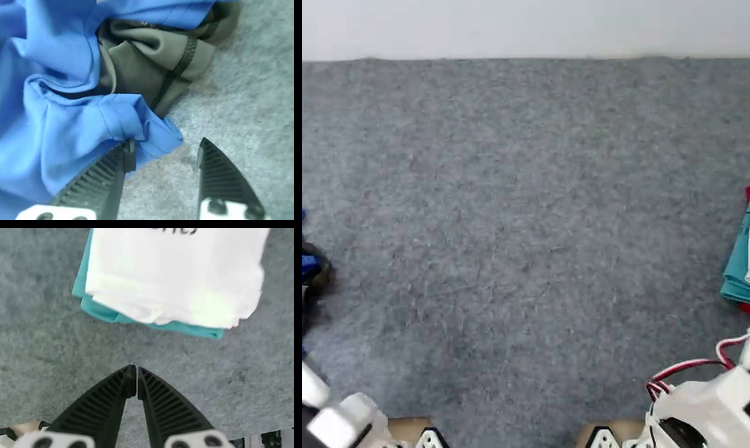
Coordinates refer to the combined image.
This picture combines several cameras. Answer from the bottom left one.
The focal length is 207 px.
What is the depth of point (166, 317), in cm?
18.7
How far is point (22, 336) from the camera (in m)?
0.229
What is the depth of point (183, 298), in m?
0.173
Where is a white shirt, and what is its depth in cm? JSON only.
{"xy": [179, 274], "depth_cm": 16.9}
